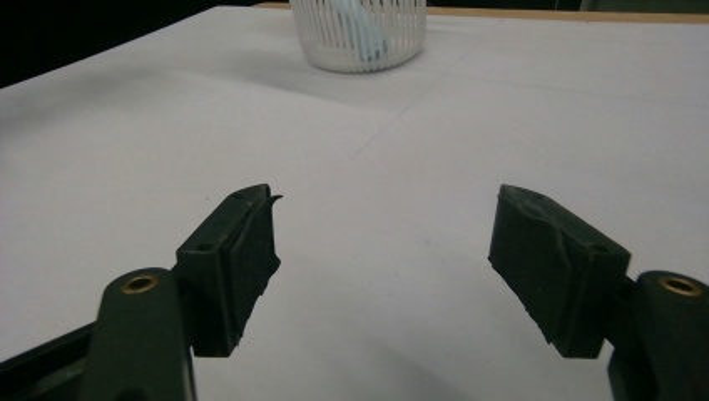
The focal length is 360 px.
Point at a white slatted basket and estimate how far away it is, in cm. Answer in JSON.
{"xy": [360, 35], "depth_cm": 30.3}
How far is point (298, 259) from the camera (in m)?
0.178
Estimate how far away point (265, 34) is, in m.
0.477
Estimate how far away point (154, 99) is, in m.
0.359
